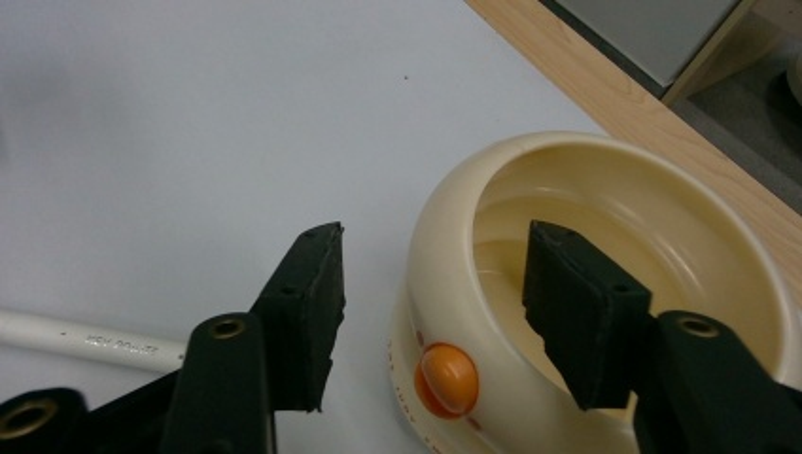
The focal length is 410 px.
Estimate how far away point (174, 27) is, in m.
0.283
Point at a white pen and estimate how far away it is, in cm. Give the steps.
Pixel: (31, 331)
Edges: (87, 359), (93, 325)
Apparent size = sqrt((93 - 87)**2 + (359 - 325)**2) = 35 px
Physical size ~ 1.3 cm
Distance = focal length * physical size / apparent size = 410 * 1.3 / 35 = 15.2 cm
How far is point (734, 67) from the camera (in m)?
1.345
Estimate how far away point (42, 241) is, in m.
0.192
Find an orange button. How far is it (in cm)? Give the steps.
Pixel: (447, 377)
Edges: (415, 381), (477, 381)
Apparent size = 477 - 415 = 62 px
Physical size ~ 1.5 cm
Distance = focal length * physical size / apparent size = 410 * 1.5 / 62 = 9.9 cm
